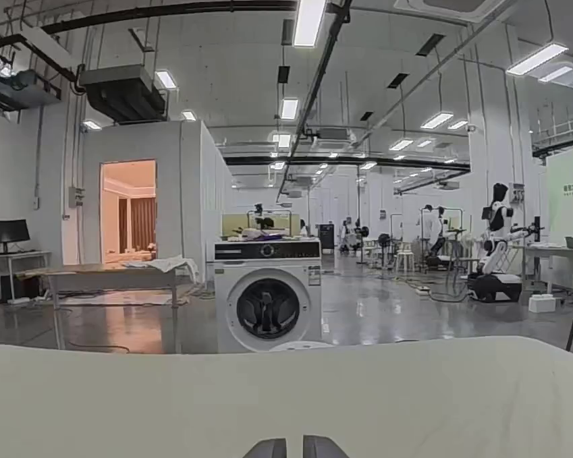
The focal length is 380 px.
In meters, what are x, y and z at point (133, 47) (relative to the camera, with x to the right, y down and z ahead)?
(-3.438, -4.158, 7.704)

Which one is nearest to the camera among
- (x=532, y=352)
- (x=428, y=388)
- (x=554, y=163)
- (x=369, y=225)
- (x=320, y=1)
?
(x=428, y=388)

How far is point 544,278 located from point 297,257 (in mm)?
5676

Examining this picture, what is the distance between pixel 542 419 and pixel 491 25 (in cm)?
662.7

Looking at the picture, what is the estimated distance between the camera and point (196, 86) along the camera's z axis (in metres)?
9.00

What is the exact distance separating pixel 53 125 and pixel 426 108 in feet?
26.45

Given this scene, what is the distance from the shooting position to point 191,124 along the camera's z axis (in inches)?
277.24

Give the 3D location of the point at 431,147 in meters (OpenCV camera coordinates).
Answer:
(3.448, -2.024, 8.701)

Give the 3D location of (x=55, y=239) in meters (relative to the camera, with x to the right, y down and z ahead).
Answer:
(-4.049, 0.090, 5.962)

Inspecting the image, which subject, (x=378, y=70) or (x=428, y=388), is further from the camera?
(x=378, y=70)

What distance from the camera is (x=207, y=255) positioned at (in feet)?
23.61

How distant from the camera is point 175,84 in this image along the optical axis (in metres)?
8.95

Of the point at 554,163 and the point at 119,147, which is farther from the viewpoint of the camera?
the point at 119,147

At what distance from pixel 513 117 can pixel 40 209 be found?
901.0 cm

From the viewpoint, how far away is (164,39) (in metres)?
7.58

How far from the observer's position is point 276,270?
2.07m

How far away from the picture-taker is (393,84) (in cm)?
919.3

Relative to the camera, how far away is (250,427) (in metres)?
0.55

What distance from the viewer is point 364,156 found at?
8406 mm

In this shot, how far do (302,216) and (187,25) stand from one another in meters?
4.81

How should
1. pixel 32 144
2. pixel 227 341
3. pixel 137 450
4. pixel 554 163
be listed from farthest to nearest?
1. pixel 32 144
2. pixel 554 163
3. pixel 227 341
4. pixel 137 450

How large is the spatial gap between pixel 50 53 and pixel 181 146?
314.4 centimetres

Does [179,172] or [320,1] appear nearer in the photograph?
[320,1]
